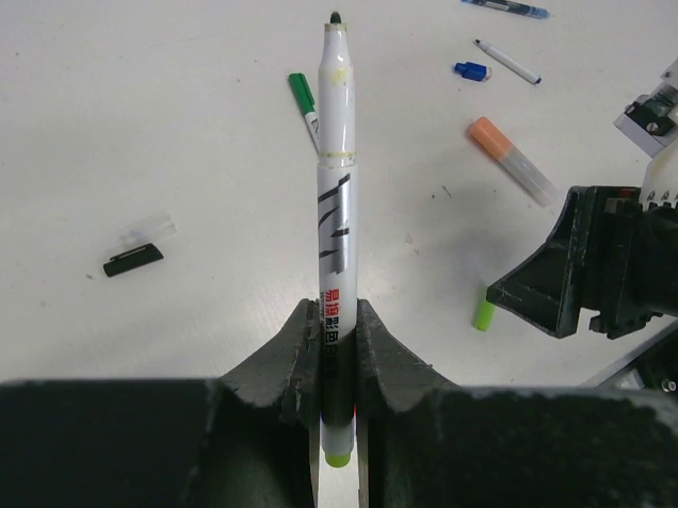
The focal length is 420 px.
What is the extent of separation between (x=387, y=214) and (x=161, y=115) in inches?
8.43

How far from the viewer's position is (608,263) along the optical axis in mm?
261

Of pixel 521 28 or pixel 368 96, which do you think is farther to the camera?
pixel 521 28

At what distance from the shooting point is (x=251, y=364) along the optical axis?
0.286ft

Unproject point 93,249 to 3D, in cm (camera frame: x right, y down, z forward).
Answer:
(-18.7, -0.3, 31.6)

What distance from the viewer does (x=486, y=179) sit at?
43.0 centimetres

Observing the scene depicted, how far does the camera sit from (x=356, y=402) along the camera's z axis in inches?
4.50

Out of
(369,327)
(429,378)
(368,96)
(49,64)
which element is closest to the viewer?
(429,378)

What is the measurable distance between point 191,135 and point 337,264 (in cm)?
29.7

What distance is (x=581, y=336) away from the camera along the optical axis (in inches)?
16.71

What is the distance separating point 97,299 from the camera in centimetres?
31.1

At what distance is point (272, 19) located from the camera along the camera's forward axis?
0.398 metres

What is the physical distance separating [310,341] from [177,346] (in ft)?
0.829

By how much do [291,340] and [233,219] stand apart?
0.868 ft

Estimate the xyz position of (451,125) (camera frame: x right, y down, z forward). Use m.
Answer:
(0.116, -0.133, 0.431)

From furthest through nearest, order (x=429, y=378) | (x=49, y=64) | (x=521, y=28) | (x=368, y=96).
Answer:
(x=521, y=28)
(x=368, y=96)
(x=49, y=64)
(x=429, y=378)

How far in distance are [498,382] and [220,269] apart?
0.272 metres

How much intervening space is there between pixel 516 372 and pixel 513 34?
0.378m

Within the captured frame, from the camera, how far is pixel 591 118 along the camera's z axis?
1.604 feet

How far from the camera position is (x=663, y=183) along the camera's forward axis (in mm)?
245

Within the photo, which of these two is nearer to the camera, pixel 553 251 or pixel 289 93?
pixel 553 251

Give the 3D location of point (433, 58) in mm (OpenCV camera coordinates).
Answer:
(100, -208, 442)

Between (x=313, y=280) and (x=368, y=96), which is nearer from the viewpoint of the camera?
(x=313, y=280)
